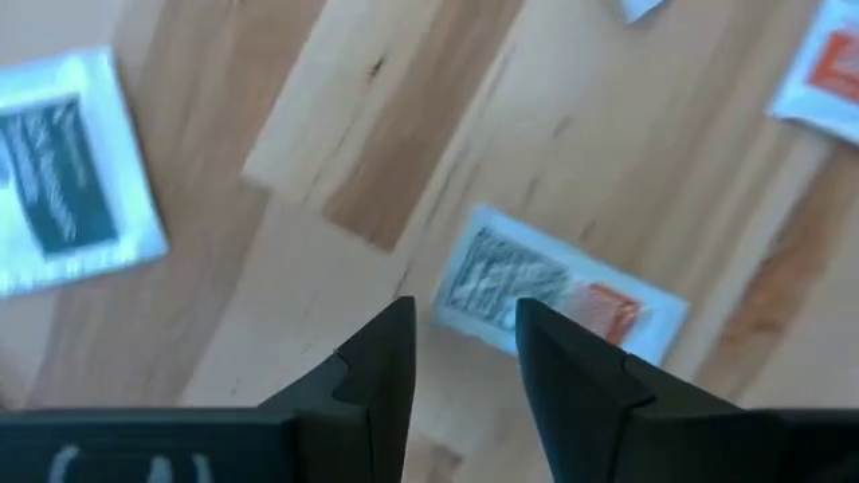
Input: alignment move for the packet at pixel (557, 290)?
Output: Right 0.024m / up 0.003m
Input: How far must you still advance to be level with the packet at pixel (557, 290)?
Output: 0.011m
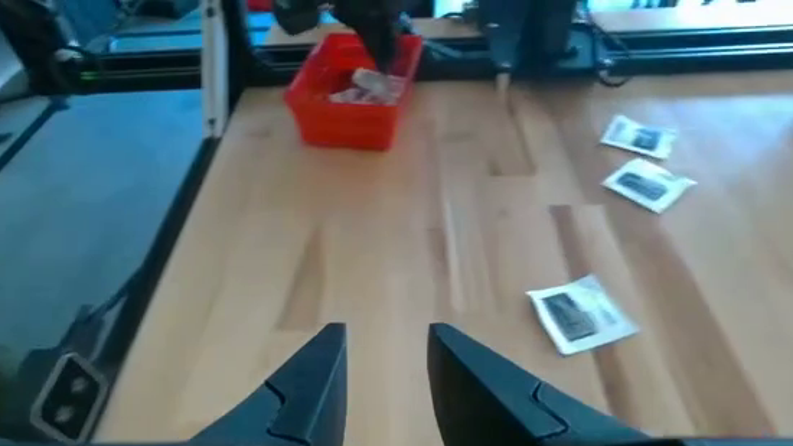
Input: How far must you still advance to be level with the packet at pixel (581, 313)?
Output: 0.197m
